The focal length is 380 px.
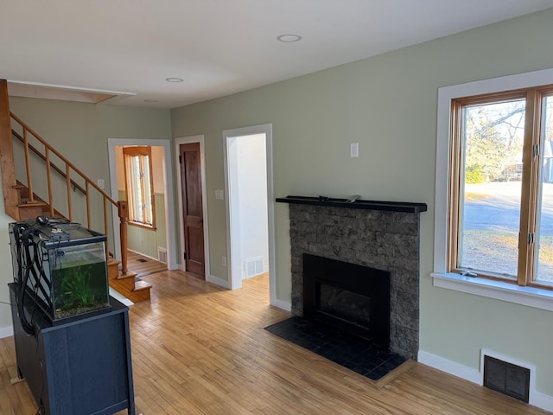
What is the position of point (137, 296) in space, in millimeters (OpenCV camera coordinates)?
(-1678, 1072, 4598)

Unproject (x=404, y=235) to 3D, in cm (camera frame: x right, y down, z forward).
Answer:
(102, 22, 303)

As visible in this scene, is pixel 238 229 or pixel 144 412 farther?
pixel 238 229

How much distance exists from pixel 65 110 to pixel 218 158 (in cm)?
200

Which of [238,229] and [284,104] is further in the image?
[238,229]

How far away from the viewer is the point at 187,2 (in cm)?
200

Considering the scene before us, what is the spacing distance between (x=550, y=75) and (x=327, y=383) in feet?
8.19

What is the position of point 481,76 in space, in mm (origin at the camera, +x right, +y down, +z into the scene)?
(1381, -881, 2557)

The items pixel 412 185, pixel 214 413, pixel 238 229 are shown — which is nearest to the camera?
pixel 214 413

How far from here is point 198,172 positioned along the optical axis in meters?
5.38

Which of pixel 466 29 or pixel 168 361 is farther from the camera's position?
pixel 168 361

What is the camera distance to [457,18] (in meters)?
2.36

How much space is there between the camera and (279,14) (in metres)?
2.20

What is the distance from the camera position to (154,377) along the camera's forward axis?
2.94 m

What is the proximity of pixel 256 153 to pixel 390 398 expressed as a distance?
3.55 m

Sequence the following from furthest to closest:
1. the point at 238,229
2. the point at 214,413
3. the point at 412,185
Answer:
the point at 238,229 → the point at 412,185 → the point at 214,413

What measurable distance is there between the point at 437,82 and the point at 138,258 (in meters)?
5.72

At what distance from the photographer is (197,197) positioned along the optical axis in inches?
216

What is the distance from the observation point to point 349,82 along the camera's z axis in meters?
3.34

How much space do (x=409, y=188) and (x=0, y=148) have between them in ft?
12.1

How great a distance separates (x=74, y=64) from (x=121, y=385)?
2.53 m

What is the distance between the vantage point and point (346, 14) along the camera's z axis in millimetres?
2229

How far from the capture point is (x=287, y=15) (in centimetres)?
221
